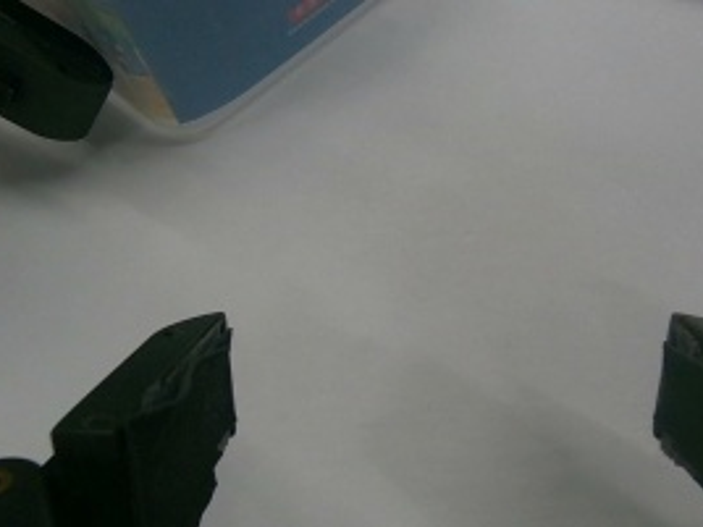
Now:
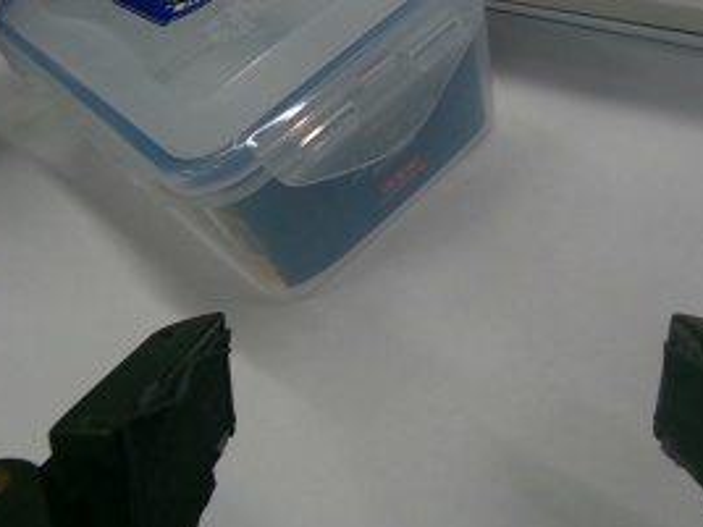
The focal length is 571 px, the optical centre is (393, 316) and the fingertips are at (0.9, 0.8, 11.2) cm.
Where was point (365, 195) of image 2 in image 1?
[271, 17]
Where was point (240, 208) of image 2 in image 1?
[119, 7]
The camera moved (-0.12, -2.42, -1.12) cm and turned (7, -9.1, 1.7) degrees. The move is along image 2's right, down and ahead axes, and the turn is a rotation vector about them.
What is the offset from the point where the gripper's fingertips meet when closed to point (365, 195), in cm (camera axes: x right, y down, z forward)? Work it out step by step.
Match in image 1: (271, 17)
Lens distortion: small
Without the rotation = (271, 17) rotated by (-7, 9.1, -1.7) degrees = (360, 108)
Shift in y = 108 - 195 = -87 px
Pixels from centre = 108 - 316 = -208 px
Depth = (focal length × move down - pixels from centre × move ahead) / shift = (571 × (-2.42) - (-208) × (-1.12)) / (-87) = (-1381.82 - 232.96) / (-87) = -1614.78 / (-87) = 18.6 cm
Right of the camera = (x - centre x) × depth / focal length = (365 - 393) × 18.6 / 571 = -0.9 cm
Down from the camera = (y - centre y) × depth / focal length = (195 - 316) × 18.6 / 571 = -3.9 cm
Offset = (right, down, depth) - fingertips = (-0.9, -3.9, 18.6) - (0.9, 0.8, 11.2) = (-1.8, -4.7, 7.4) cm
Is that point where the fingertips would close? no
